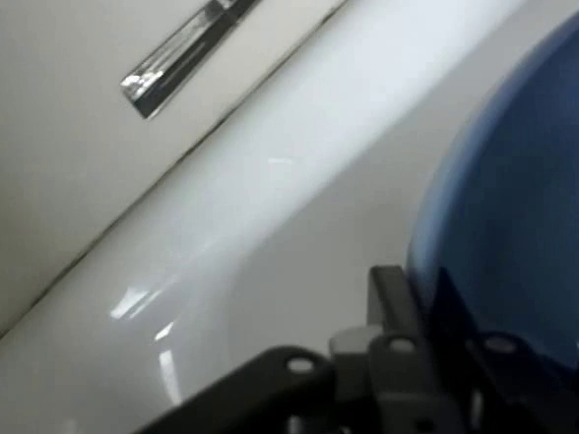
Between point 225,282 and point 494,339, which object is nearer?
point 494,339

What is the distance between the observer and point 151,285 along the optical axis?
0.980 ft

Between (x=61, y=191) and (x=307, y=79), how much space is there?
0.385 ft

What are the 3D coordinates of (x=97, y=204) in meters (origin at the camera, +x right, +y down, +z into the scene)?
(-0.081, -0.005, 0.306)

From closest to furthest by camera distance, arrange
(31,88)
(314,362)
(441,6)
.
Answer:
1. (314,362)
2. (441,6)
3. (31,88)

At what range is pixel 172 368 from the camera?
30.6 centimetres

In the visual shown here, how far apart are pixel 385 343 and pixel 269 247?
0.165 meters

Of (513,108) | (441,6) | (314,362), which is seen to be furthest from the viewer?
(441,6)

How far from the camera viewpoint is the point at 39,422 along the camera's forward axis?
317 millimetres

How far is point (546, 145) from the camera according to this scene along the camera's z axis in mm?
174

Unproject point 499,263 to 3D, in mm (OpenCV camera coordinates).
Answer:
(52, 11, 178)

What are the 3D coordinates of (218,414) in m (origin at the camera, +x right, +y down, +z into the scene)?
(-0.011, 0.029, 0.106)

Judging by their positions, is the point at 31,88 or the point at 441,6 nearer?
the point at 441,6

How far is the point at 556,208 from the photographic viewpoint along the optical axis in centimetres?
17.8

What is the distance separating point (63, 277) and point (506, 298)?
0.205 meters

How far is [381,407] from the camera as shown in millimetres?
102

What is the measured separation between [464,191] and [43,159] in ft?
0.679

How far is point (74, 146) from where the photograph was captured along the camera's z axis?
0.305 metres

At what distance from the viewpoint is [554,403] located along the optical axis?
0.103 meters

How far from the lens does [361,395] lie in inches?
4.77

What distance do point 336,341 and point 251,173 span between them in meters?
0.150

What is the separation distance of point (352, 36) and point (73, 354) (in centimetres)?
17.7
